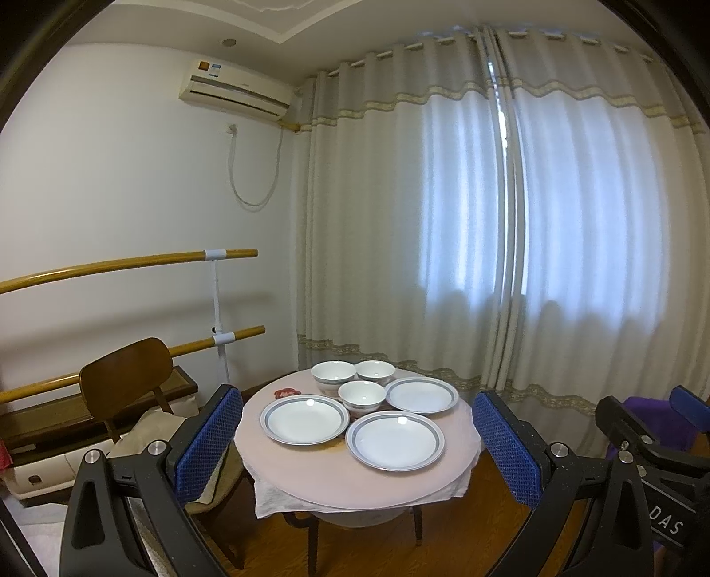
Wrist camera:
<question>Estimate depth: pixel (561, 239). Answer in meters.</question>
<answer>I'd estimate 1.03m.</answer>
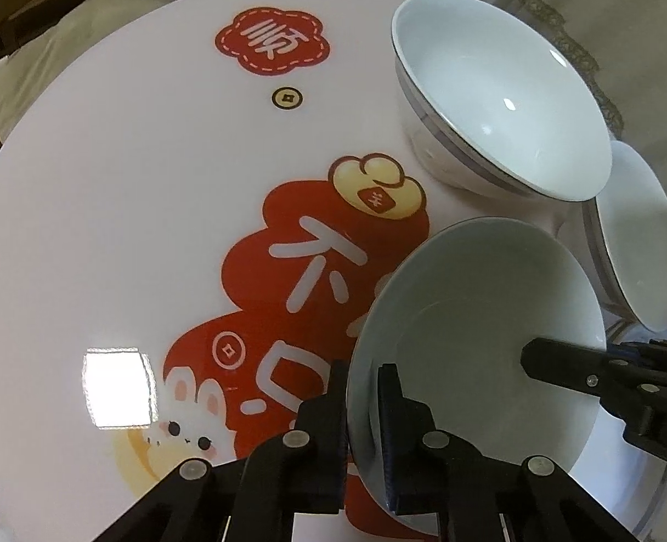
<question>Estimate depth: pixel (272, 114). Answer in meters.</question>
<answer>I'd estimate 0.20m.</answer>
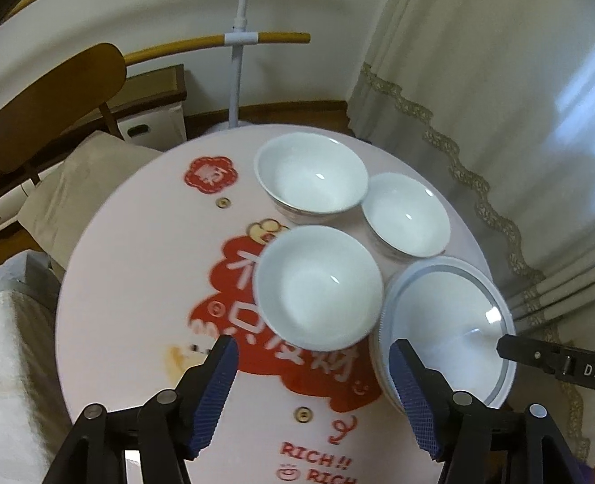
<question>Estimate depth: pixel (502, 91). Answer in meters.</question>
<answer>I'd estimate 0.64m.</answer>
